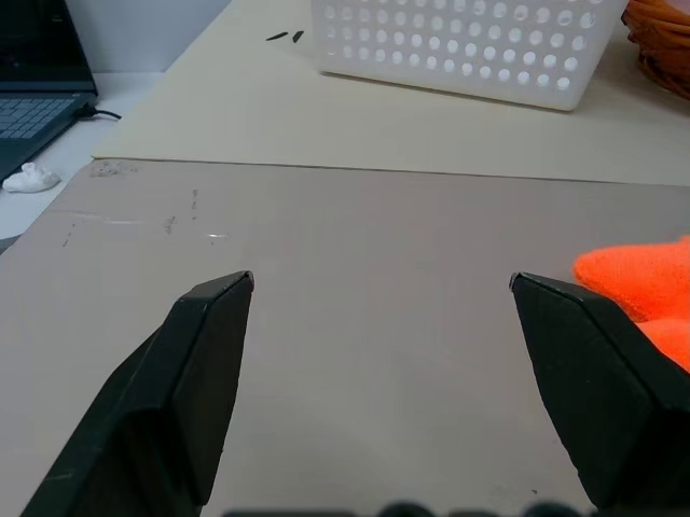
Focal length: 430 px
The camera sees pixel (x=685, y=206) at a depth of 25.0 cm.
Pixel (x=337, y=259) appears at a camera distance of 22.5 cm.
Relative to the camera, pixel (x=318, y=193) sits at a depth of 26.5 cm.
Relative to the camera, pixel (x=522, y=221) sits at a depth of 24.3 cm.
